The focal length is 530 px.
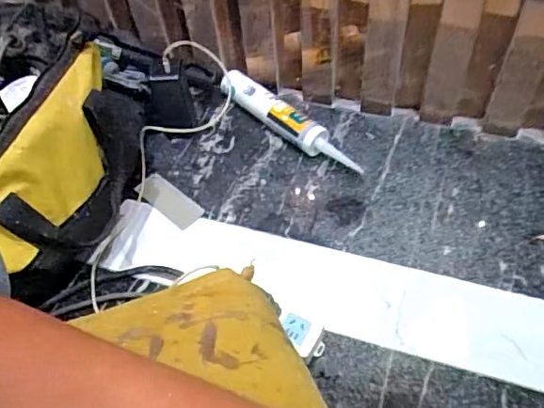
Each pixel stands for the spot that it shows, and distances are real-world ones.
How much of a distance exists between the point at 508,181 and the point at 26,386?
0.737m

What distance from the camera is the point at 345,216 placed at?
0.792 m

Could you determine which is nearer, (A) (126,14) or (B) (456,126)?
(B) (456,126)

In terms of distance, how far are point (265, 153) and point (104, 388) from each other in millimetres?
638

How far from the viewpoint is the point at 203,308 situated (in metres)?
0.447

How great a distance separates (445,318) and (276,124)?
0.407 metres

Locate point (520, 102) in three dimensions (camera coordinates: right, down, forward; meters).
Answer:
(0.390, -0.160, 0.831)

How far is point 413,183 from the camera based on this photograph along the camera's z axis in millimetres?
818

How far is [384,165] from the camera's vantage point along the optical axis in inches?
33.26

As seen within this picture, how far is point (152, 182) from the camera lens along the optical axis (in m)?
0.843

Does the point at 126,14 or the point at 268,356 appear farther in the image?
the point at 126,14

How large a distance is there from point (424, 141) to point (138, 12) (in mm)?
568

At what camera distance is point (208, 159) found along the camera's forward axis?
2.875ft

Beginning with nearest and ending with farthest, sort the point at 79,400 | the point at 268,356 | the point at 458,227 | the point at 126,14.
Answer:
the point at 79,400
the point at 268,356
the point at 458,227
the point at 126,14

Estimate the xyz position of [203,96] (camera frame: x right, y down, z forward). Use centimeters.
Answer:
(-12.5, -19.7, 97.2)

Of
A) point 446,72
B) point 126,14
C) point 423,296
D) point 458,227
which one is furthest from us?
point 126,14

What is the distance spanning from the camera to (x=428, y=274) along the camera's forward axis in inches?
28.52

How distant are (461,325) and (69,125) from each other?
1.818 ft

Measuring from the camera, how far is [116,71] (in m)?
0.886

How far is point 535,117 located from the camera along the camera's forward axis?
0.846 metres

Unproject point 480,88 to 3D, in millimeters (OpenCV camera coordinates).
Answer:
(333, -184, 849)

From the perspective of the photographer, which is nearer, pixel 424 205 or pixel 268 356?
pixel 268 356

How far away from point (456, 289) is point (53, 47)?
2.316ft
